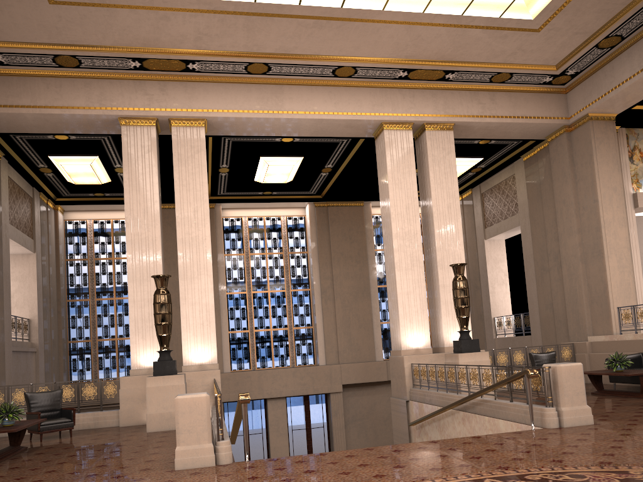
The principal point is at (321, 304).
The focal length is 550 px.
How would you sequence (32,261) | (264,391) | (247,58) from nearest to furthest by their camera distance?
(247,58) < (32,261) < (264,391)

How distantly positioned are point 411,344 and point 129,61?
8.35m

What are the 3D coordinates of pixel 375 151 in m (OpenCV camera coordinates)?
(1.42, -4.06, 14.66)

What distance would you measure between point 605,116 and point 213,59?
9.20 meters

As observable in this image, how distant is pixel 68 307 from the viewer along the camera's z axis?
706 inches

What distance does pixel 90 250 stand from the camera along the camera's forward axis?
717 inches

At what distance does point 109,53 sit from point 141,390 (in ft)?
21.7

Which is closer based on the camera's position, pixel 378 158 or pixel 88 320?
pixel 378 158

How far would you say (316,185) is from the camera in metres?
17.8

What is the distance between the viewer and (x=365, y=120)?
1262cm

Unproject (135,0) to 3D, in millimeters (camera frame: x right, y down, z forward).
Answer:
(-3134, -5141, 9345)

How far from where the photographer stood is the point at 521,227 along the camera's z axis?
637 inches

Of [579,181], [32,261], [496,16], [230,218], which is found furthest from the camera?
[230,218]

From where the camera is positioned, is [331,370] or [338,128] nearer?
[338,128]

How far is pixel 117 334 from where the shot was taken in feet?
59.5

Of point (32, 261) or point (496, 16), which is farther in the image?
point (32, 261)

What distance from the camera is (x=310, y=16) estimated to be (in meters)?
10.1

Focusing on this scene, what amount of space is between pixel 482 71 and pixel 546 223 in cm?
461

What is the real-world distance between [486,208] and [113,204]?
39.8 ft

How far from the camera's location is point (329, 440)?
742 inches

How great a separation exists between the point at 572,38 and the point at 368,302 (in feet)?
33.4

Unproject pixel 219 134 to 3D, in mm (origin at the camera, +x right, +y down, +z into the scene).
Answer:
(-2366, -3940, 12827)

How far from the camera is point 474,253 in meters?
19.0
